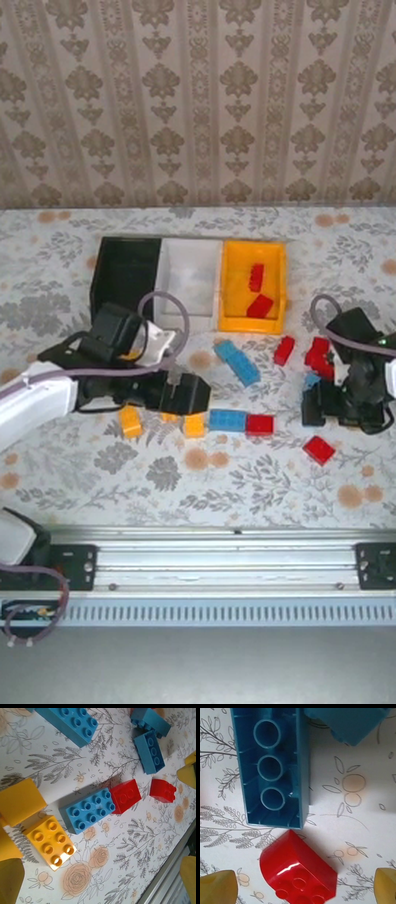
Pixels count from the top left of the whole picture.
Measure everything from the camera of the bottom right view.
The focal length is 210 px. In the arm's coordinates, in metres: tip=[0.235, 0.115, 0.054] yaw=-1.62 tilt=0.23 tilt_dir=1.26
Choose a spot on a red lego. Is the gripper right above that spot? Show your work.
Red lego: pixel (299, 876)
Spot straight below the gripper: (320, 829)
Gap right in the picture: about -0.009 m
Gap up in the picture: about -0.022 m
Picture right, in the arm's axes = (cos(yaw), sin(yaw)) = (cos(-1.62), sin(-1.62)) = (-0.049, -0.999)
Picture up, in the arm's axes = (-sin(yaw), cos(yaw)) = (0.999, -0.049)
Move = gap right * picture right + gap up * picture up = -0.009 * (-0.049, -0.999) + (-0.022) * (0.999, -0.049) = (-0.022, 0.010) m
Goal = tip + move = (0.235, 0.115) + (-0.022, 0.010) = (0.213, 0.125) m
Length of the move = sqrt((-0.022)^2 + 0.010^2) = 0.024 m
Lined up (within 0.02 m)? 0.024 >= 0.02, so no
